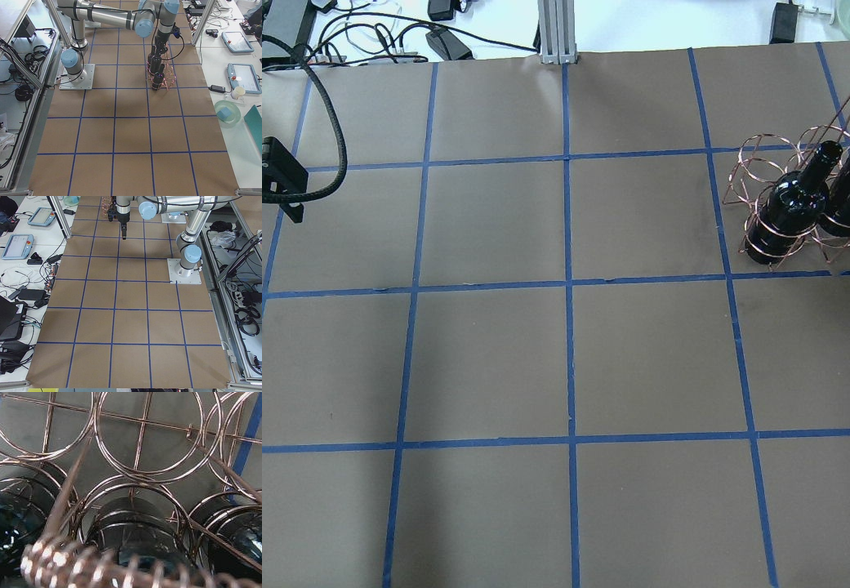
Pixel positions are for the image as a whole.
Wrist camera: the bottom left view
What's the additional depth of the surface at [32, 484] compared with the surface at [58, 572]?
19.0 cm
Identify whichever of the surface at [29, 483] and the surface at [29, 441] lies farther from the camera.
The surface at [29, 441]
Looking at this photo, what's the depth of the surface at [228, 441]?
39.8 cm
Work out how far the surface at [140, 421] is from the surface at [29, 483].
14.4 cm
